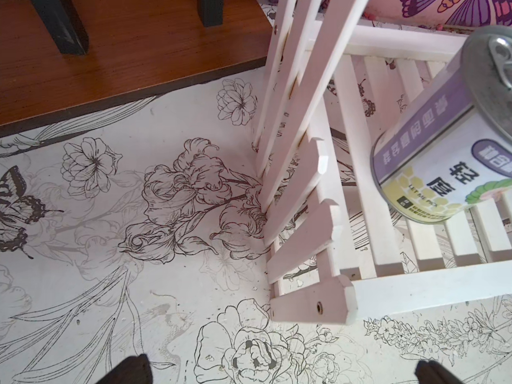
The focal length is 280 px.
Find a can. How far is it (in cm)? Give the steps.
Location: (501, 119)
Edges: (447, 64), (504, 190)
Span in pixels = sqrt((504 - 447)^2 + (190 - 64)^2) = 138 px
Physical span ≈ 6.6 cm
Depth = focal length * physical span / span in pixels = 280 * 6.6 / 138 = 13.4 cm
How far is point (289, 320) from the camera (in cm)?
22.2
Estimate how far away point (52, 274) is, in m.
0.25
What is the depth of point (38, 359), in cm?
23.3
